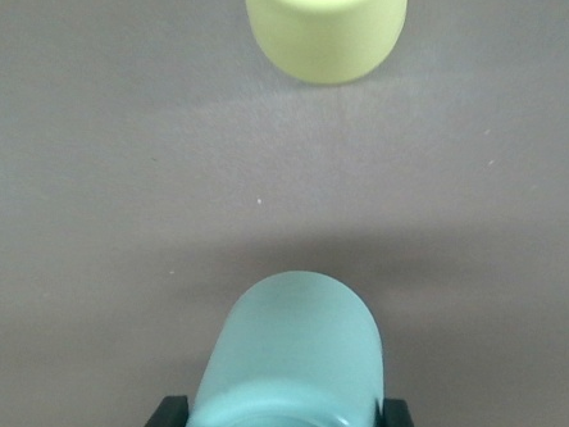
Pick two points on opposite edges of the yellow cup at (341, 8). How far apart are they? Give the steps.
Physical size ≈ 6.3 cm
Edges: (246, 8), (405, 8)
Apparent size = 405 - 246 = 159 px
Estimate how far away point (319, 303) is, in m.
0.19
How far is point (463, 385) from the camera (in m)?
0.25
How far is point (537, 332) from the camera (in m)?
0.25
